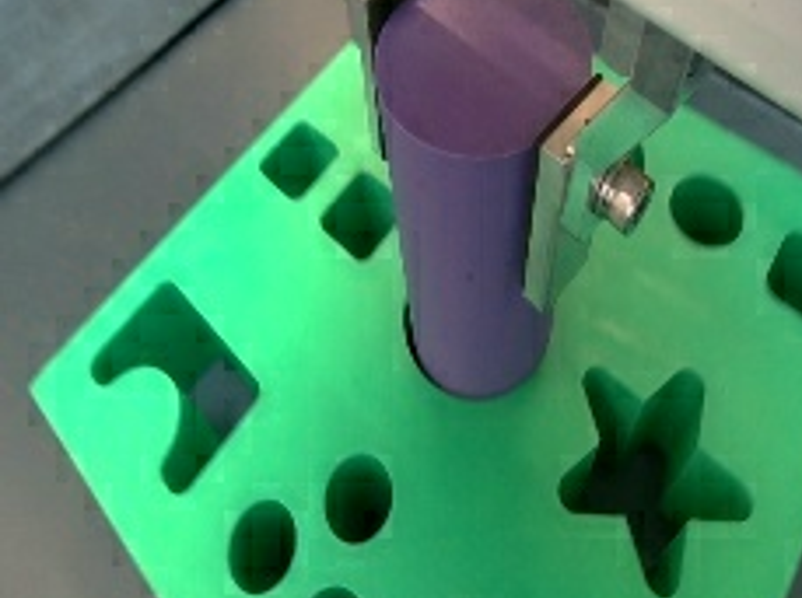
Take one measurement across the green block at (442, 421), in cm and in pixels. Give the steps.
Real size ≈ 24.3 cm
Endpoints: (114, 296), (801, 559)
Size in pixels = √((801 − 114)² + (559 − 296)²) = 736 px
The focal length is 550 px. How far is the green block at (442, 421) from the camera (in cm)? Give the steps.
Distance = focal length × real size ÷ size in pixels = 550 × 24.3 ÷ 736 = 18.2 cm
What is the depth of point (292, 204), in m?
0.220
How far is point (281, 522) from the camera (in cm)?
18.4
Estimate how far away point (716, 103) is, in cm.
28.8
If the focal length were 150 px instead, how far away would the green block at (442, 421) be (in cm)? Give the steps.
Distance = focal length × real size ÷ size in pixels = 150 × 24.3 ÷ 736 = 5.0 cm
